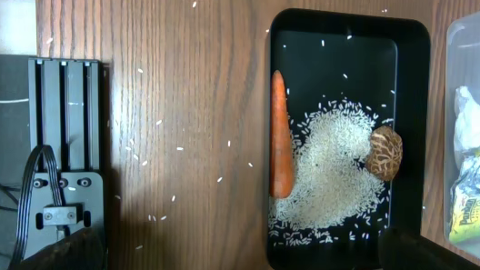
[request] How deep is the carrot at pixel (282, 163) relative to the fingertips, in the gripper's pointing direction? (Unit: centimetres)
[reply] 19.5 cm
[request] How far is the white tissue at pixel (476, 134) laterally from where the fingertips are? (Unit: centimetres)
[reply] right 29.2 cm
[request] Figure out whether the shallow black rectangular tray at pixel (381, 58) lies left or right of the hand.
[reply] right
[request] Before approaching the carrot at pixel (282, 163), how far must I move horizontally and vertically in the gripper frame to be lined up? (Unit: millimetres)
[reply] right 43 mm, down 87 mm
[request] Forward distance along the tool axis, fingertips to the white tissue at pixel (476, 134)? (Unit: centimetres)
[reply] 25.8 cm
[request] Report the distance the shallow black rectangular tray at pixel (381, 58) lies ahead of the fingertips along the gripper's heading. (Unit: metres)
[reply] 0.287 m
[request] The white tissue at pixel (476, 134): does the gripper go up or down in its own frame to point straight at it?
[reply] down
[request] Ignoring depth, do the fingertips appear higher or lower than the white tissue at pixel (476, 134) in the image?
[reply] lower
